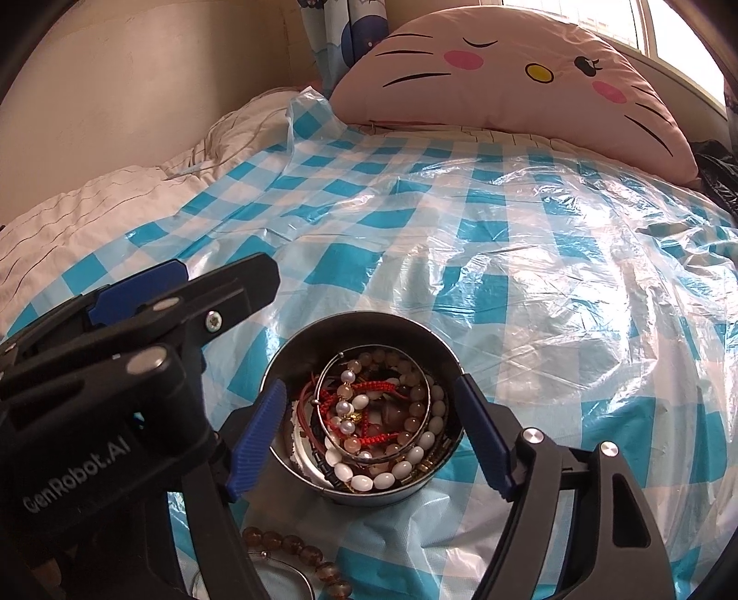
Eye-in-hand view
Input: Less than 300 mm between the lens and the point at (481, 169)? Reply YES or NO.
Output: NO
Input: Less than 86 mm between the lens and the point at (322, 381)? Reply YES or NO.
Output: NO
Input: Less than 55 mm between the lens and the point at (263, 525)? Reply YES or NO.
Output: NO
Input: Less than 300 mm between the lens and the point at (448, 71)? Reply YES or NO.
Output: NO
Input: Less than 300 mm between the lens and the point at (407, 144)? Reply YES or NO.
Output: NO
